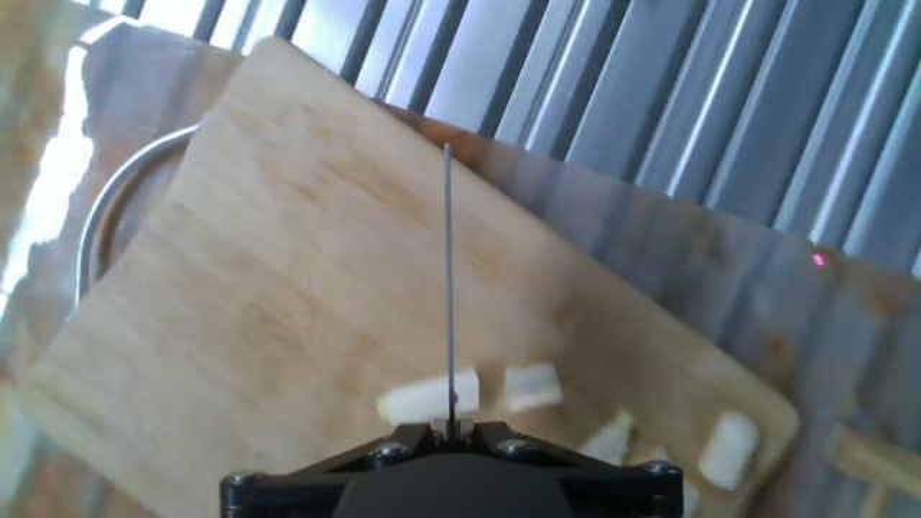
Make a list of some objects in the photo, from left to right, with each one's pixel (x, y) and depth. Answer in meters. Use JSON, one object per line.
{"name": "metal ring", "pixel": [135, 163], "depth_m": 0.341}
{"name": "wooden cutting board", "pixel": [289, 276], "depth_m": 0.330}
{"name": "white vegetable piece", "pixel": [426, 400], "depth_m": 0.327}
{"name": "white vegetable piece", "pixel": [538, 384], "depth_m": 0.331}
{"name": "white vegetable piece", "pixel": [610, 443], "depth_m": 0.332}
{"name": "white vegetable piece", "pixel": [734, 439], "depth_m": 0.319}
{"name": "wooden stick", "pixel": [858, 455], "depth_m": 0.336}

